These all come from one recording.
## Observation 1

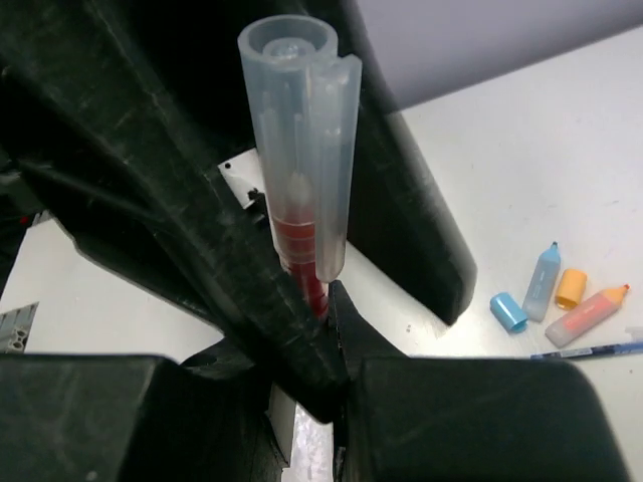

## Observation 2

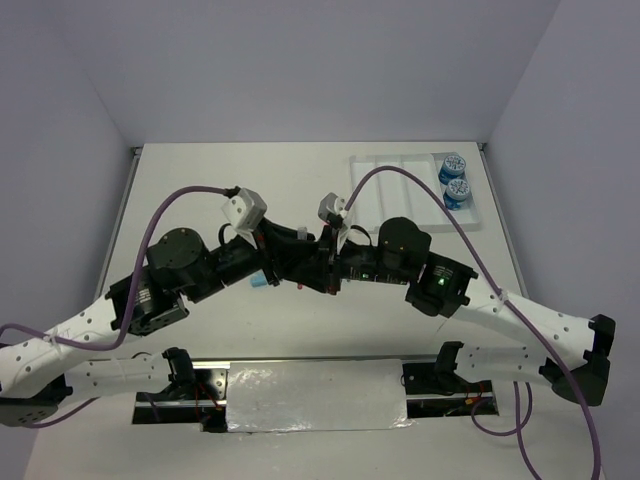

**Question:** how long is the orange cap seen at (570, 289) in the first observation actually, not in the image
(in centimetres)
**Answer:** around 4.7 centimetres

